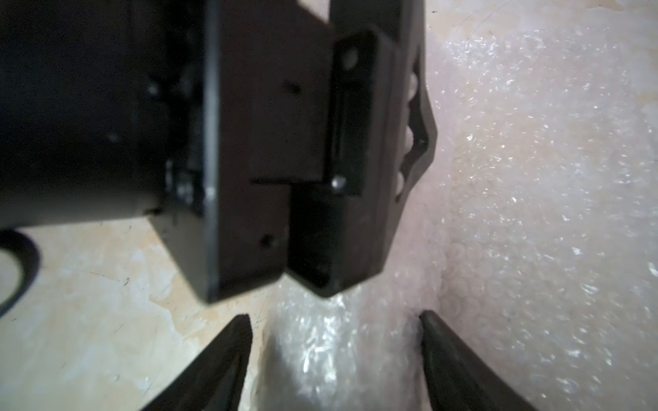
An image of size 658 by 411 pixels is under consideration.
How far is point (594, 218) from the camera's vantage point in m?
0.14

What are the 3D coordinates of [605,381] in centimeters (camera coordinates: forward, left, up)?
(11.5, -13.7, -8.4)

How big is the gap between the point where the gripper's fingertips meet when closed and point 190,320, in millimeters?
93

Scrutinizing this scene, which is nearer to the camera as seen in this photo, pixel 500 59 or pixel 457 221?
pixel 457 221

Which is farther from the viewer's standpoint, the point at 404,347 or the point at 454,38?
the point at 454,38

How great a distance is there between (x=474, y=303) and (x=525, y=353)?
0.104 feet

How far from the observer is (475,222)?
0.478 ft

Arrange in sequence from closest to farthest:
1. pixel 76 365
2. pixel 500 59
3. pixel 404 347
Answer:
pixel 404 347
pixel 76 365
pixel 500 59

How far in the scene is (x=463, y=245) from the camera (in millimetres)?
141

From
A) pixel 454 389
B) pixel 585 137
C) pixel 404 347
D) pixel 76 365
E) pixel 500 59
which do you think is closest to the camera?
pixel 454 389

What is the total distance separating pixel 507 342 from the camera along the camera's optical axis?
123 mm

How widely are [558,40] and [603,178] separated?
4.75 inches

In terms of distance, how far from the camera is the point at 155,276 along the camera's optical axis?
0.475 feet

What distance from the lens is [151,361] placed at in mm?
128

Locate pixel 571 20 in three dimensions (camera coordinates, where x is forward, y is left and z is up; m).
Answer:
(0.200, -0.209, 0.148)

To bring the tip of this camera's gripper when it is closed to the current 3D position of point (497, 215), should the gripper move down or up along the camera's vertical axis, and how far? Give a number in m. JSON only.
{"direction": "up", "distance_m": 0.042}

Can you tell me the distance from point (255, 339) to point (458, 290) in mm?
118

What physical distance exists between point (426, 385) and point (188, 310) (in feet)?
0.43

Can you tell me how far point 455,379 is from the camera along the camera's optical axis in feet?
0.23

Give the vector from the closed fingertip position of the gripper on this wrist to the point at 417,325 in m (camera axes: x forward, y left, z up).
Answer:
(0.004, -0.037, 0.001)

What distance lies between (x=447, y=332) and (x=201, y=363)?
80mm

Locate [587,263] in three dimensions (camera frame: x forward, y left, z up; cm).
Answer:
(13.4, -14.9, -3.4)

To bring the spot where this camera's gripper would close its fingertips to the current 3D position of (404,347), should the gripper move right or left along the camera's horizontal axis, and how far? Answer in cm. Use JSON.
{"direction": "right", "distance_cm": 2.9}

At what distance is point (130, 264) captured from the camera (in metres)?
0.15

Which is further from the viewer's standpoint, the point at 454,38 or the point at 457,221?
the point at 454,38

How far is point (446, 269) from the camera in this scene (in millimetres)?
137

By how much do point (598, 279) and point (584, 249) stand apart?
0.052ft
